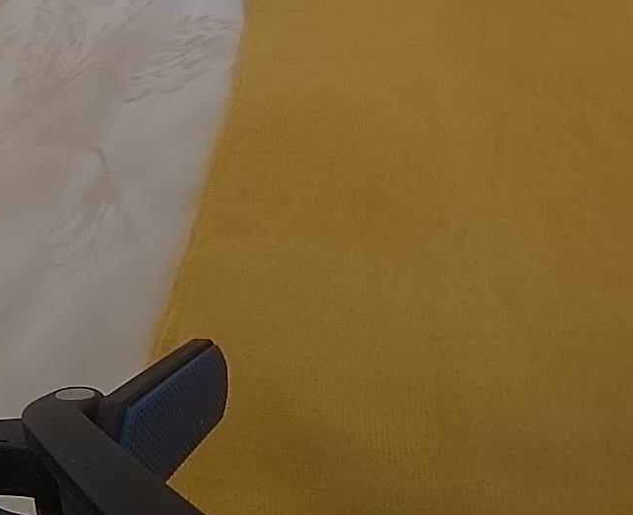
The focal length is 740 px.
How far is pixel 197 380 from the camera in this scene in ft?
0.421

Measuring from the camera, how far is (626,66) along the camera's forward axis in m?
0.259

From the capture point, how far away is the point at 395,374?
208 millimetres

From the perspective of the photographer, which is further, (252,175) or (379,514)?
(252,175)

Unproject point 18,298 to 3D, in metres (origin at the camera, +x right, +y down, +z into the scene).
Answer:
(-0.107, 0.016, 0.247)

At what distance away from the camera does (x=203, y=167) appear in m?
0.262

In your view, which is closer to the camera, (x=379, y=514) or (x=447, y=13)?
(x=379, y=514)

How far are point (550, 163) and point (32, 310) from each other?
186 mm

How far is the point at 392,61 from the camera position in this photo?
0.898 ft

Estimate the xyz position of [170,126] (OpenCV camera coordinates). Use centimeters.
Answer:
(-5.7, -4.9, 27.7)

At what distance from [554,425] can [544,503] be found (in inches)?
0.89

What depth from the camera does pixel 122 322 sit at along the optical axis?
0.236 meters

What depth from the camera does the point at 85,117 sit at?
0.288 m

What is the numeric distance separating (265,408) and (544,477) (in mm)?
80

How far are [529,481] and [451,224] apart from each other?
0.281ft

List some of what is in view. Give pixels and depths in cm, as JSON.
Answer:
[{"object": "yellow sweater", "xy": [543, 138], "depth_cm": 24.4}]

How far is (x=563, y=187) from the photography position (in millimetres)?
232

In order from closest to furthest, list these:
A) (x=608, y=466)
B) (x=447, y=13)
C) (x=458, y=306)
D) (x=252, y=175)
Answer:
(x=608, y=466), (x=458, y=306), (x=252, y=175), (x=447, y=13)
